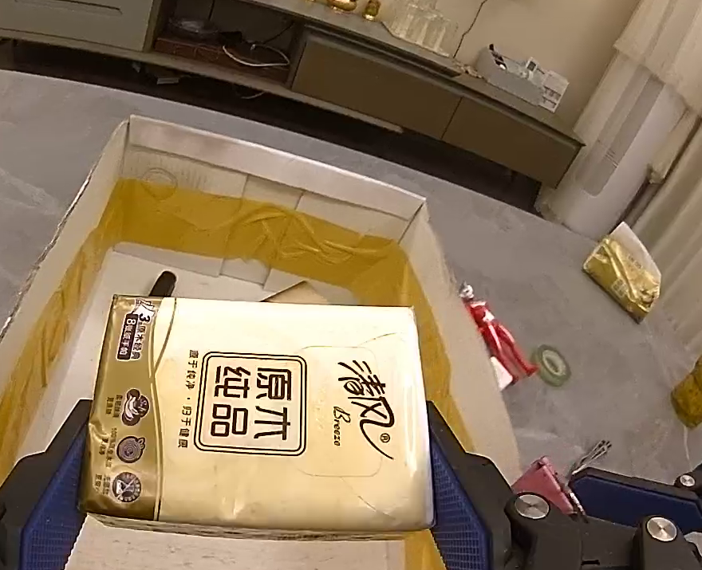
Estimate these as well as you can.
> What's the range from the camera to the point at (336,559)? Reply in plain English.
The point at (336,559) is at a depth of 0.262 meters.
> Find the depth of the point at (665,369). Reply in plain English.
Measured from the camera, the point at (665,369) is 0.620 meters away.
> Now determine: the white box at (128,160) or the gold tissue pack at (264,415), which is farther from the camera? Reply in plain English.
In this photo, of the white box at (128,160) and the gold tissue pack at (264,415), the more distant one is the white box.
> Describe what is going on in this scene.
A gripper with dark blue pads holds a cream and gold pack with Chinese writing over an open white box lined with yellow-brown tape. Several items, including a red packet and a green roll, lie on the grey floor around it. A long low cabinet stands along the wall behind, with curtains on the right.
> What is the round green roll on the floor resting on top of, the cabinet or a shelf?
Neither, it's on the floor.
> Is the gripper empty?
No, it is holding a cream and gold pack.
